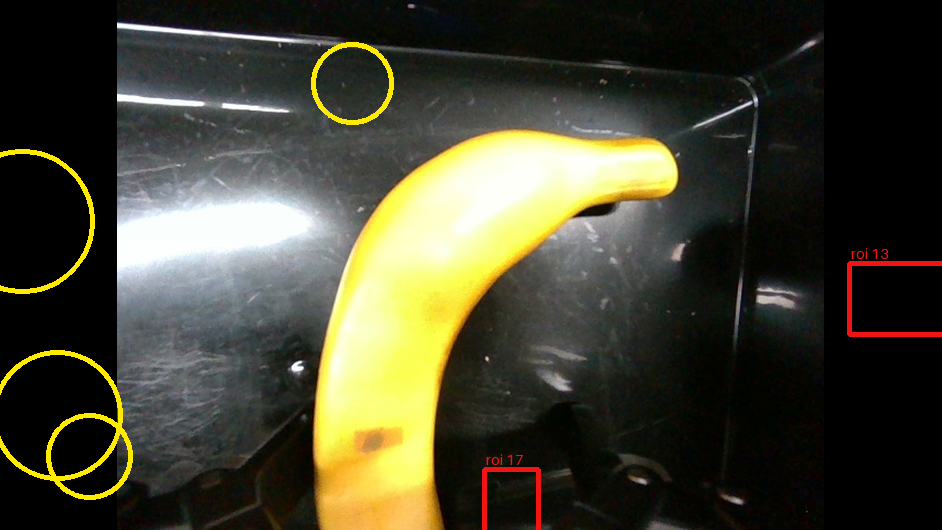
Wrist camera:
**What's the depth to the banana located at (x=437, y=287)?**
roughly 4.1 inches

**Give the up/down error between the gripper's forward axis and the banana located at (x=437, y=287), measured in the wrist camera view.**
up 2.5 inches

